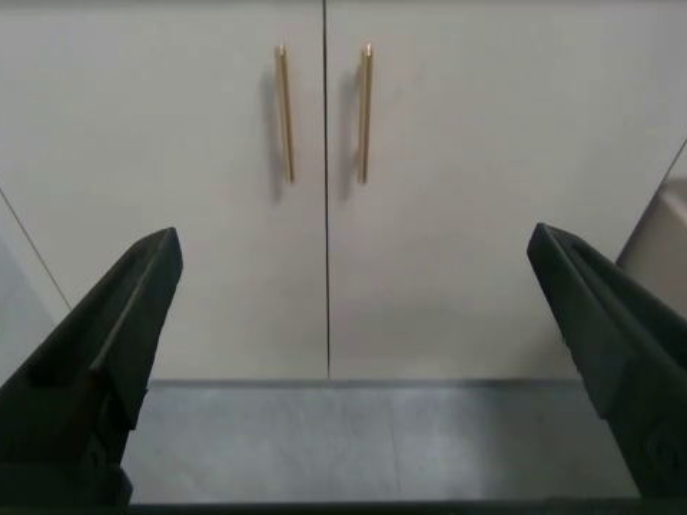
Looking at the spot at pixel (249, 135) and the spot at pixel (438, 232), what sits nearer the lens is the spot at pixel (249, 135).
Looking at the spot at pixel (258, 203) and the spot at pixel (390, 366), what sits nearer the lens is the spot at pixel (258, 203).
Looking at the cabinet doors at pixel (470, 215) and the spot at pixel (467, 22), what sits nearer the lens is the spot at pixel (467, 22).
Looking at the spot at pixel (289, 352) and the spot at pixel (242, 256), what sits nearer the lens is the spot at pixel (242, 256).
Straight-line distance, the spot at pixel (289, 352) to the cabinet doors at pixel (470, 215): 40 cm.
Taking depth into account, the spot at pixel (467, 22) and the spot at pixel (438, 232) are 26 cm apart.
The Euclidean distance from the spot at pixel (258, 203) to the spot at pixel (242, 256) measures 10 cm.
